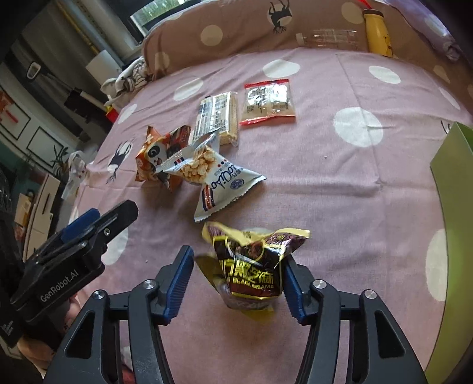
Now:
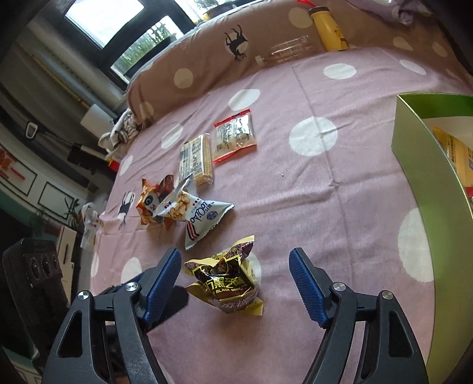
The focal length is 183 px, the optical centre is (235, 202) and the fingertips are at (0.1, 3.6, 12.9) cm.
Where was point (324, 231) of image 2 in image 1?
[366, 230]
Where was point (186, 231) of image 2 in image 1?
[200, 197]
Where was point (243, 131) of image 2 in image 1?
[280, 99]
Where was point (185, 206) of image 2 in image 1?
[207, 165]
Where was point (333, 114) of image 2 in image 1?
[379, 112]
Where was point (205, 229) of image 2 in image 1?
[225, 199]
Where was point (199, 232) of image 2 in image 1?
[216, 202]
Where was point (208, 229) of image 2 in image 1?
[229, 200]
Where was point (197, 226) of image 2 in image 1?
[217, 194]
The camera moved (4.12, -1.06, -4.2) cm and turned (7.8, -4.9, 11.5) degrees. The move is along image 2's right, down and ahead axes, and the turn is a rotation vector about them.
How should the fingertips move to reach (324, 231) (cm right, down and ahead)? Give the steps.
In image 1: (366, 230)
Lens distortion: too large to triangulate
Estimated depth ≈ 15.0 cm
Right of the camera ≈ 8.1 cm
Down from the camera ≈ 2.6 cm
From the fingertips = (right, down, depth) - fingertips = (8.1, 2.6, 15.0) - (0.1, 3.6, 12.9) = (8.0, -1.0, 2.1) cm
Would closing now pinch that exact spot? no
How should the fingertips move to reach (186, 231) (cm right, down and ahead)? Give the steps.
In image 1: (200, 197)
Lens distortion: small
Without the rotation = (200, 197) rotated by (-7.8, 4.9, -11.5) degrees = (218, 227)
Parallax in x = 218 - 186 = 32 px
Pixels from centre = 218 - 235 = -17 px
Depth = (focal length * move right - pixels from centre * move ahead) / parallax = (183 * 4.12 - (-17) * (-4.2)) / 32 = (753.96 - 71.4) / 32 = 682.56 / 32 = 21.3 cm
Right of the camera ≈ -5.8 cm
Down from the camera ≈ 3.5 cm
From the fingertips = (right, down, depth) - fingertips = (-5.8, 3.5, 21.3) - (0.1, 3.6, 12.9) = (-5.9, -0.1, 8.4) cm
Would closing now pinch that exact spot? no
